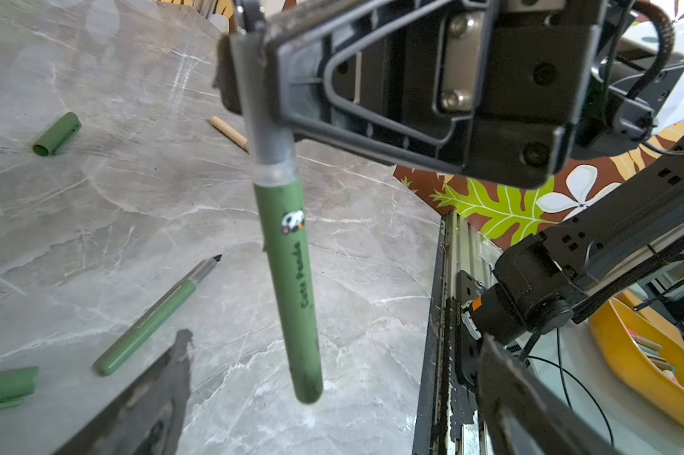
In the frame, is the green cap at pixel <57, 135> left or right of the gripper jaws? left
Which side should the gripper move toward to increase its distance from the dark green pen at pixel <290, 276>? right
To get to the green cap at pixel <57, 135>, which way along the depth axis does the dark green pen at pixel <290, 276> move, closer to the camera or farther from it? farther
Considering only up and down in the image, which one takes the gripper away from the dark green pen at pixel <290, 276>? down
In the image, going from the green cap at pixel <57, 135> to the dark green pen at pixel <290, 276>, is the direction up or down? down
